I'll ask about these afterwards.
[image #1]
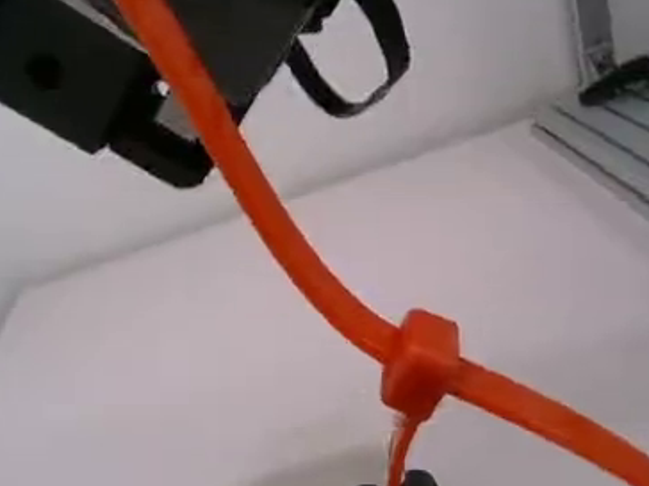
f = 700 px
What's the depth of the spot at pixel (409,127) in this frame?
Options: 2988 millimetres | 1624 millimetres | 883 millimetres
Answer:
883 millimetres
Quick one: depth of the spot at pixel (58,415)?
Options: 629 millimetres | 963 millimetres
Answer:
629 millimetres
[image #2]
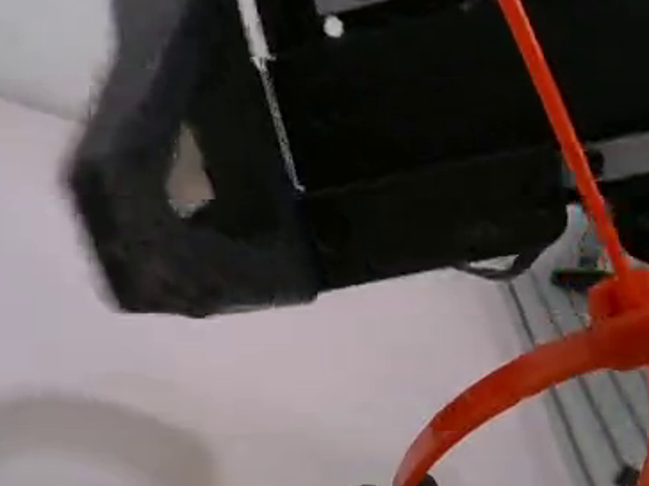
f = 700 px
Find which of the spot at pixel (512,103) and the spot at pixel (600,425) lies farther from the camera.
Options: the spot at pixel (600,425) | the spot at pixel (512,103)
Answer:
the spot at pixel (600,425)
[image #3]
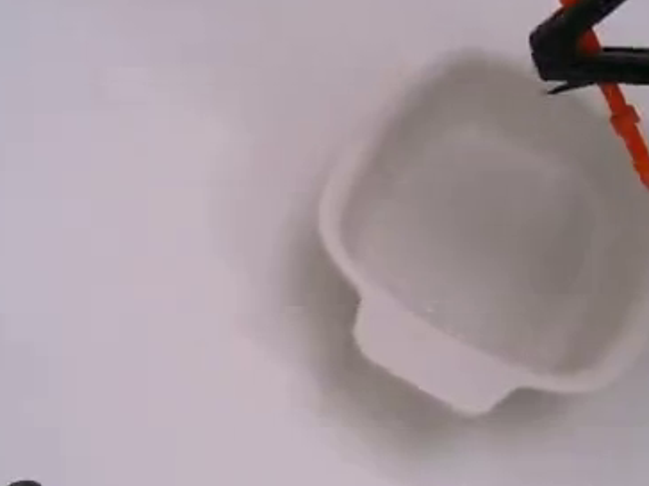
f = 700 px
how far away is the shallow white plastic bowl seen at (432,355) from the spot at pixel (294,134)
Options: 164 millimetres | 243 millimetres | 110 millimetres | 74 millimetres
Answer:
164 millimetres
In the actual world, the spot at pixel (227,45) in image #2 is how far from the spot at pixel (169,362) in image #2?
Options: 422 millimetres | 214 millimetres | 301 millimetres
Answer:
422 millimetres
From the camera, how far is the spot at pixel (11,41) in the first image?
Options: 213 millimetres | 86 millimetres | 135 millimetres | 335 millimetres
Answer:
135 millimetres
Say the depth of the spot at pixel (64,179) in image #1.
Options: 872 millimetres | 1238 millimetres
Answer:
872 millimetres
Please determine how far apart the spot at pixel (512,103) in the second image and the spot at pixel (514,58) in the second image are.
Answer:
9 millimetres
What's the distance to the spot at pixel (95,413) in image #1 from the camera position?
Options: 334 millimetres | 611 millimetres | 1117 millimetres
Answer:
611 millimetres
